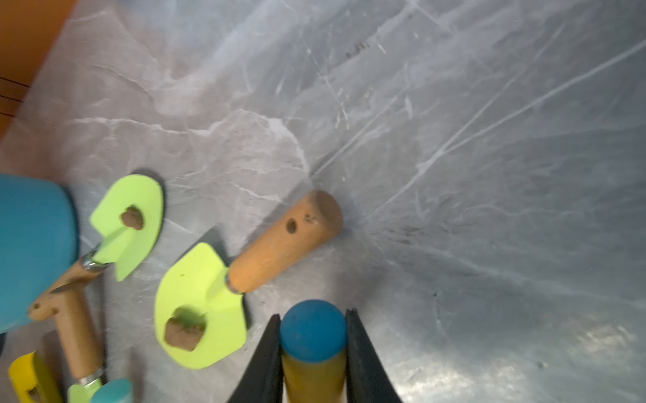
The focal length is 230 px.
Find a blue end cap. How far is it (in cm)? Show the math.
Location: (313, 325)
Edges: (280, 331), (346, 331)
Size in the image = 346 − 280 = 66 px
Real size ≈ 2.3 cm
Depth = focal length × real size / size in the image = 230 × 2.3 / 66 = 8.0 cm
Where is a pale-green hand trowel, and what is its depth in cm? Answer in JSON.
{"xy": [126, 216], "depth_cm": 20.6}
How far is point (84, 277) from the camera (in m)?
0.219
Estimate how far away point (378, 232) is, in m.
0.123
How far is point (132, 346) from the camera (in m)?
0.210
